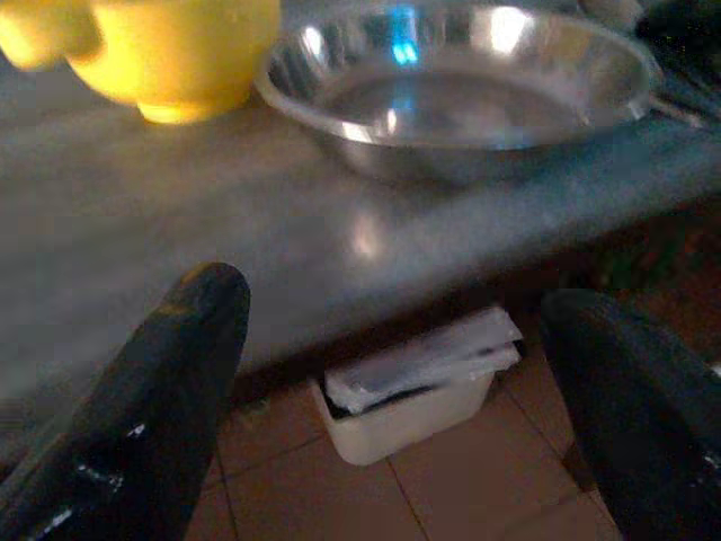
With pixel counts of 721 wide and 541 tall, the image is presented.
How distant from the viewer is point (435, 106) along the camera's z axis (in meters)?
0.215

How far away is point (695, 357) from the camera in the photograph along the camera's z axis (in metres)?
0.068

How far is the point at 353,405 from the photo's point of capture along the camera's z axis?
2.040 ft

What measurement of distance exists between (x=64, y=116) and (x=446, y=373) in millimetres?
583

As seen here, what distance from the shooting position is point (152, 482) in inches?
2.36

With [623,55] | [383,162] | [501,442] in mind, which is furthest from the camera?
[501,442]

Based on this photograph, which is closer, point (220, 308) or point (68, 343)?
point (220, 308)

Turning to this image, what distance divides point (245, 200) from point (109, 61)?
97 mm

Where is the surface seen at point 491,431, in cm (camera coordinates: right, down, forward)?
(23.1, 30.6, 83.8)

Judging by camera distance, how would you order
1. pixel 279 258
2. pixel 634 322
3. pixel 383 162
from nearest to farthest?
pixel 634 322 < pixel 279 258 < pixel 383 162

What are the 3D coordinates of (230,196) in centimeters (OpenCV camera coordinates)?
(-4.8, -2.5, 16.2)

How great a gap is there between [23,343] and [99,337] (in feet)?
0.063

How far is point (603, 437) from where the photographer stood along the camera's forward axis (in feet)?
0.253

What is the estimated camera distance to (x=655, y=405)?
63 mm

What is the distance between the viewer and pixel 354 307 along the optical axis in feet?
0.445

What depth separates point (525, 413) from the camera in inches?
33.84

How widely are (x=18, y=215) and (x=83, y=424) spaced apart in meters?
0.138

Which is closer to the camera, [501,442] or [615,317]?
[615,317]

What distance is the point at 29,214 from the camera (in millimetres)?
157

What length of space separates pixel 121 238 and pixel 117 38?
9.2 centimetres

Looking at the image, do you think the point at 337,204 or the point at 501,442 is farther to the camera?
the point at 501,442

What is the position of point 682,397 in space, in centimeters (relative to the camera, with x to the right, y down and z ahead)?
(4.2, 1.8, 6.1)

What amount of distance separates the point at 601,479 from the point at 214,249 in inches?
4.61
